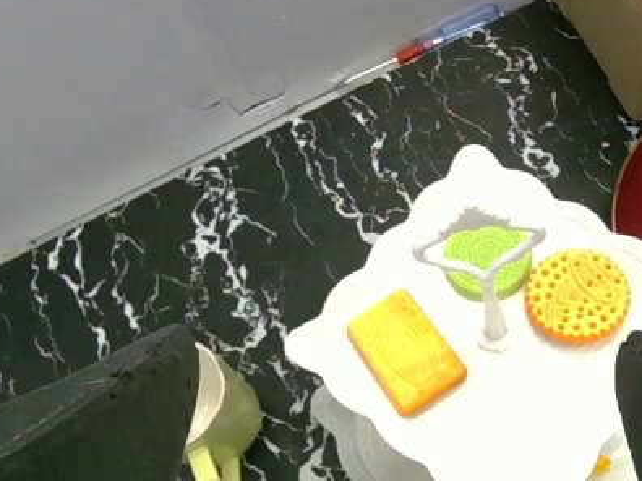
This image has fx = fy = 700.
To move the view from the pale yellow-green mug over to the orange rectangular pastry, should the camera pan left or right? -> Right.
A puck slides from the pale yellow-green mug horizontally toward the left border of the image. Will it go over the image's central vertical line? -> No.
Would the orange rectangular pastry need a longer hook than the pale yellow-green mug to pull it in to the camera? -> No.
